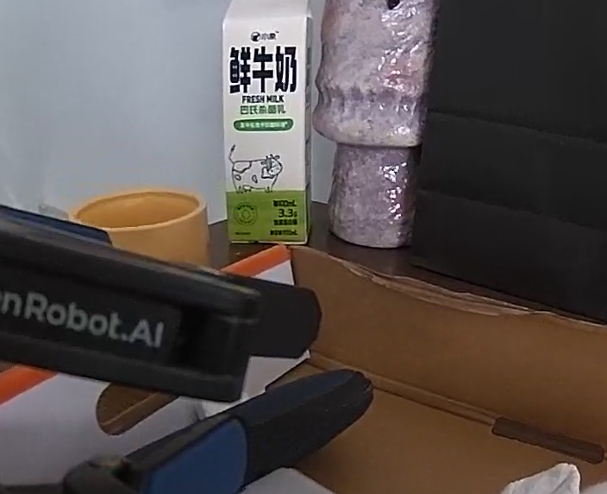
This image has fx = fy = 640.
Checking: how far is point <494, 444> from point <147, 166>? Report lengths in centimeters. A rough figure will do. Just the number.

79

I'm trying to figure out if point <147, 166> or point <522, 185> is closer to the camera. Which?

point <522, 185>

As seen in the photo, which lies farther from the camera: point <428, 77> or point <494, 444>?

point <428, 77>

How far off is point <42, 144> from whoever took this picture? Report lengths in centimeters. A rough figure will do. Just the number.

123

